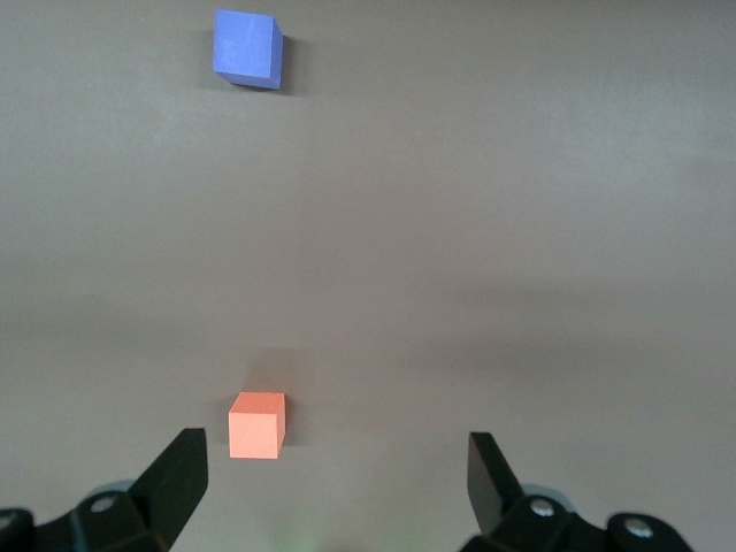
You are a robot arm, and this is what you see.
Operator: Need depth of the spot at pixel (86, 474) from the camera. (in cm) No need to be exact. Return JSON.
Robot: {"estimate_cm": 62}
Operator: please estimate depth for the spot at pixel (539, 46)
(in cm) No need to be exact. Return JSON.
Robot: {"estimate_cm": 52}
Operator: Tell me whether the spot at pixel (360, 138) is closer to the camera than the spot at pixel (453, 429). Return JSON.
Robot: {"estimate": true}
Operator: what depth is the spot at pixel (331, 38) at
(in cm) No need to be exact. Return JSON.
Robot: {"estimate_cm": 51}
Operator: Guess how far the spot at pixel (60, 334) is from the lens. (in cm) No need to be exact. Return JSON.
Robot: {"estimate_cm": 58}
